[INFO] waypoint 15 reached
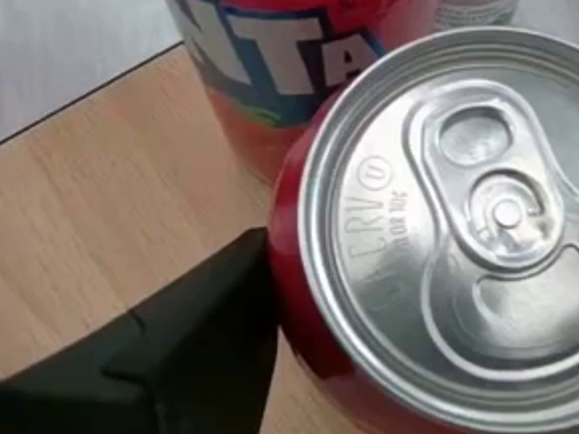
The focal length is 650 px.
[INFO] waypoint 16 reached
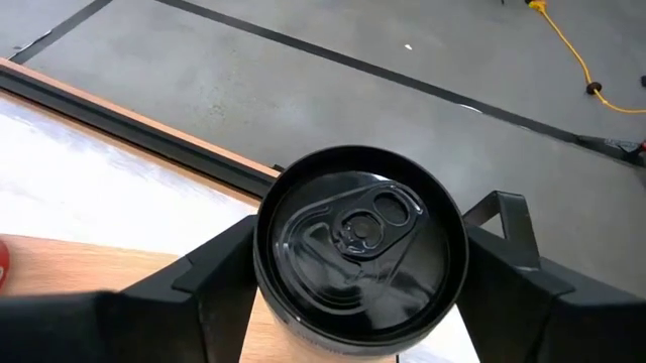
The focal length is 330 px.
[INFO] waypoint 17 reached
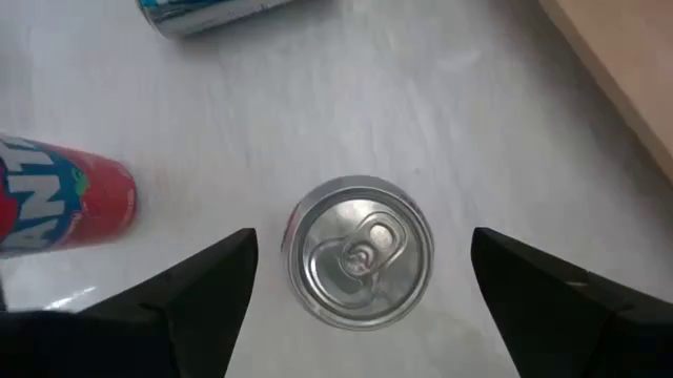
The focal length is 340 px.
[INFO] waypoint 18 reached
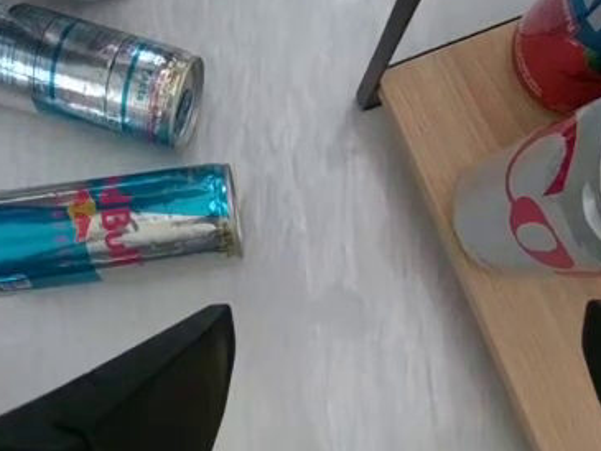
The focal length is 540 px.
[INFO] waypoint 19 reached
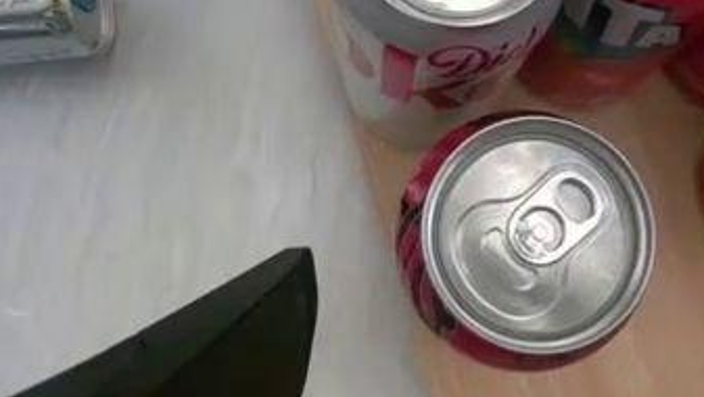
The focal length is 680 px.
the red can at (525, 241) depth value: 6 inches.
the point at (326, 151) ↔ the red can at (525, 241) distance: 7 inches.
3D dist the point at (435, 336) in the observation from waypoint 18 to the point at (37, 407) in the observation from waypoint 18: 11 inches.
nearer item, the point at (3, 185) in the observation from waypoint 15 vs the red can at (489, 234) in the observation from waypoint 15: The red can at (489, 234) in the observation from waypoint 15.
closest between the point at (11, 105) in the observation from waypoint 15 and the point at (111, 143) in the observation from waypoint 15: The point at (111, 143) in the observation from waypoint 15.
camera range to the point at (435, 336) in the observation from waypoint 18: 12 inches.
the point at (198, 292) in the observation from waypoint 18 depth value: 12 inches.
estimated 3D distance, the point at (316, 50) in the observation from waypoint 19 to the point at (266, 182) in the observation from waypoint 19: 3 inches.
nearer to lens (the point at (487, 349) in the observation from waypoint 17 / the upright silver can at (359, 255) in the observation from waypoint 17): The upright silver can at (359, 255) in the observation from waypoint 17.
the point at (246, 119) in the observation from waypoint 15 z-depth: 7 inches.
